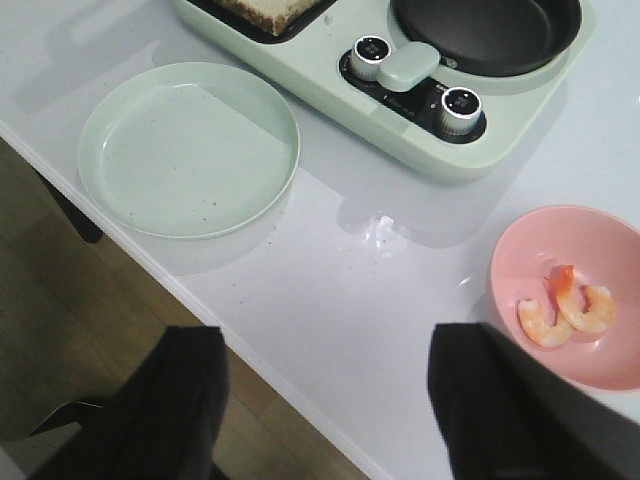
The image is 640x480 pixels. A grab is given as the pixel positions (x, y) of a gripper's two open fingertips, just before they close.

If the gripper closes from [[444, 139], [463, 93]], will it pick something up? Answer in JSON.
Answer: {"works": true}

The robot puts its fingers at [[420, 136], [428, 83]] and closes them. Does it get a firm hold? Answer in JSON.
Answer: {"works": false, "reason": "slips"}

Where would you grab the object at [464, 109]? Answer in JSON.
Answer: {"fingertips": [[462, 83], [467, 153]]}

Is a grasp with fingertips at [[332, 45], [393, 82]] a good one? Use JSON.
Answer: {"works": false, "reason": "finger_hits_object"}

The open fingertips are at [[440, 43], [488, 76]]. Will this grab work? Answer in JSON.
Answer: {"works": false, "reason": "misses"}

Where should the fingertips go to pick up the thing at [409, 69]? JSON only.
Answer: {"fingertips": [[363, 79], [444, 84]]}

